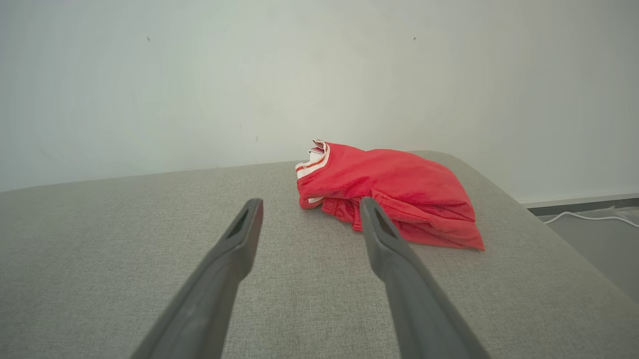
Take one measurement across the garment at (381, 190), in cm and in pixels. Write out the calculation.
Physical span ≈ 20.2 cm
Endpoints: (296, 174), (473, 209)
Span in the image = sqrt((473 - 296)^2 + (209 - 174)^2) = 180 px
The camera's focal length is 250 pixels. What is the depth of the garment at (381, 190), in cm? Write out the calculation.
Depth = focal length * physical span / span in the image = 250 * 20.2 / 180 = 28.1 cm
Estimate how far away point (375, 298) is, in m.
0.219
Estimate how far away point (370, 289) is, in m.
0.227
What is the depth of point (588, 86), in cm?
57.6
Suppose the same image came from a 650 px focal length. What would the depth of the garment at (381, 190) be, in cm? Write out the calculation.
Depth = focal length * physical span / span in the image = 650 * 20.2 / 180 = 72.9 cm
